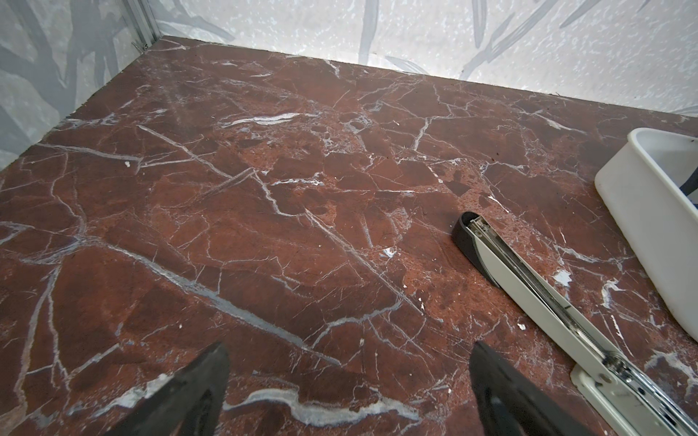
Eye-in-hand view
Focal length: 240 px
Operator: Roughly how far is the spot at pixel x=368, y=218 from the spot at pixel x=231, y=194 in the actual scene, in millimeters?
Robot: 142 mm
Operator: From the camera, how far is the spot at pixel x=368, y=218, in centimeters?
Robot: 25.3 cm
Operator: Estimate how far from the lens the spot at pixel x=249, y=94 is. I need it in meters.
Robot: 0.352 m
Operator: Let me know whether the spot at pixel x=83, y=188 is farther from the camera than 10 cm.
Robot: yes
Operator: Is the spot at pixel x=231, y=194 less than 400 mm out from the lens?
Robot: yes
